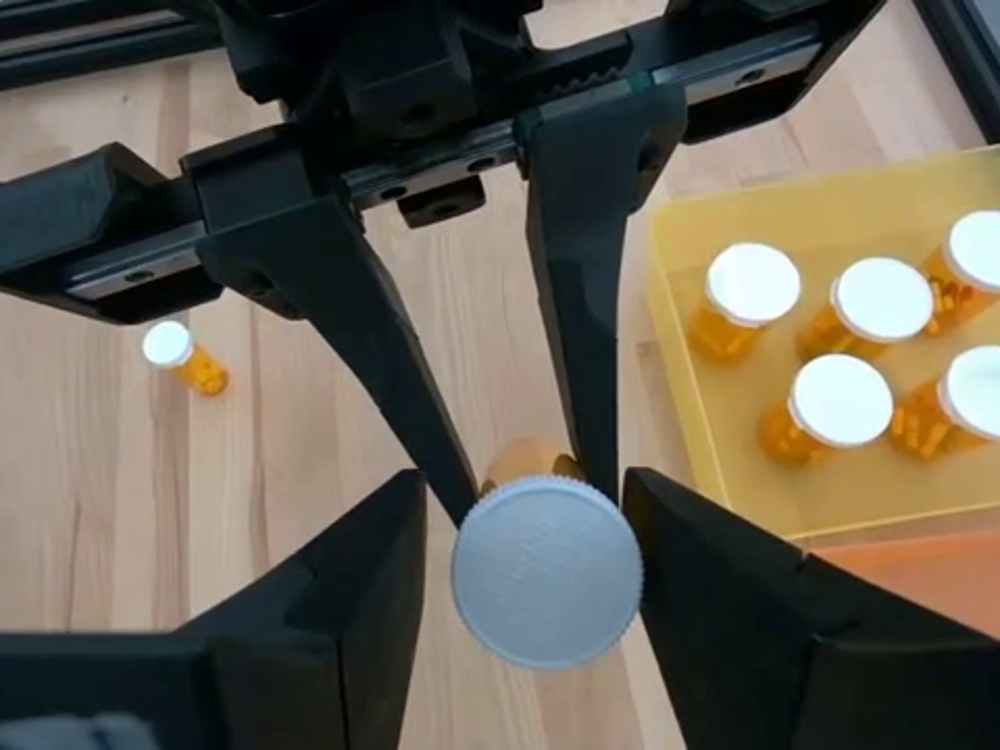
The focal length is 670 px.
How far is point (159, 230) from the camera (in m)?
0.141
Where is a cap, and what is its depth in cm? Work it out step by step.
Pixel: (548, 569)
Opposite edges: (547, 478), (547, 667)
Apparent size = 667 - 478 = 189 px
Physical size ≈ 2.6 cm
Depth = focal length × physical size / apparent size = 670 × 2.6 / 189 = 9.2 cm
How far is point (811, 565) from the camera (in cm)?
7.1
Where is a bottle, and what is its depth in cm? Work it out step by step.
Pixel: (753, 280)
Opposite edges: (709, 271), (766, 329)
Apparent size = √((766 - 709)² + (329 - 271)²) = 81 px
Physical size ≈ 4.1 cm
Depth = focal length × physical size / apparent size = 670 × 4.1 / 81 = 33.9 cm
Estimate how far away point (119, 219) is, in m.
0.129
